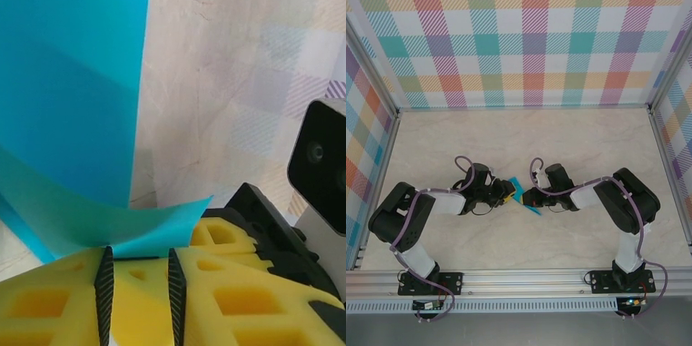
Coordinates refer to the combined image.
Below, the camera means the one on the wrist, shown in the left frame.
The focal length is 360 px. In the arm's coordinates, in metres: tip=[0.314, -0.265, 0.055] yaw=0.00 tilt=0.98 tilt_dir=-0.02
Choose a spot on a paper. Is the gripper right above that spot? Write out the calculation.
Paper: at (34, 66)
Spot straight below the gripper: (65, 227)
Gap right in the image ≈ 0.002 m
Gap up in the image ≈ 0.048 m
Image right, in the arm's axes = (cos(yaw), sin(yaw)) = (cos(0.00), sin(0.00)) = (1.000, 0.000)
Image up, in the arm's axes = (-sin(yaw), cos(yaw)) = (0.000, 1.000)
Move = gap right · image right + gap up · image up = 0.002 · (1.000, 0.000) + 0.048 · (0.000, 1.000) = (0.002, 0.048) m
Goal = tip + move = (0.314, -0.265) + (0.002, 0.048) = (0.316, -0.217) m
Distance to move = √(0.002² + 0.048²) = 0.048 m
Lined up (within 0.02 m)? 0.048 ≥ 0.02, so no
